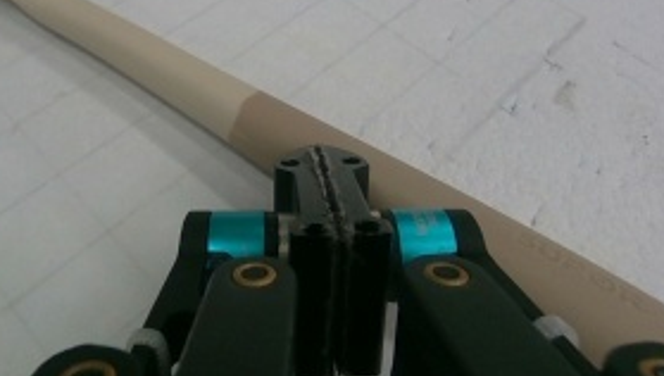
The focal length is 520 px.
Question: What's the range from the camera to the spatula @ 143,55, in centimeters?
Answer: It's 12.8 centimeters away.

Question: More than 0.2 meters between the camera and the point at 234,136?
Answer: Nope

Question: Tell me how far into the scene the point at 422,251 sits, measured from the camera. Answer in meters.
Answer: About 0.077 meters.

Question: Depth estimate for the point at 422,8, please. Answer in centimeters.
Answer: That's 15.8 centimeters.

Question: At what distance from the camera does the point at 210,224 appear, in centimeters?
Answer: Approximately 7.6 centimeters.

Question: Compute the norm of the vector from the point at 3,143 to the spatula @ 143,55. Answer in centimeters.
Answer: Roughly 4.1 centimeters.

